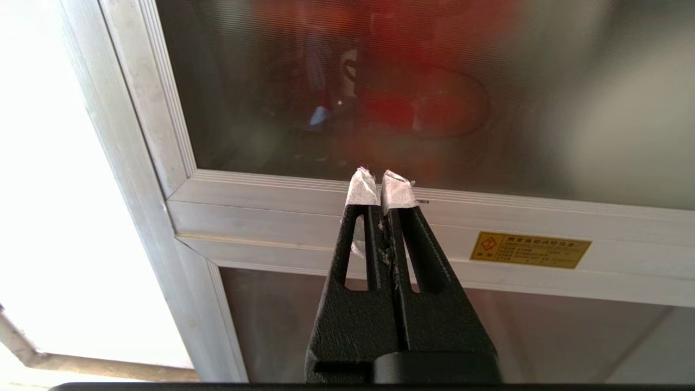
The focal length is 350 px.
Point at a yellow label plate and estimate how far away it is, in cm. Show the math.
Position in the image: (529, 250)
Edge pixels: (474, 245), (583, 255)
Size in pixels = sqrt((583 - 474)^2 + (255 - 245)^2) = 109 px
Actual size ≈ 9.1 cm
Distance from the camera = focal length * actual size / size in pixels = 350 * 9.1 / 109 = 29.2 cm
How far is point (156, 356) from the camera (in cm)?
92.6
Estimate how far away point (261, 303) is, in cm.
36.7
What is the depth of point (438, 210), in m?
0.29
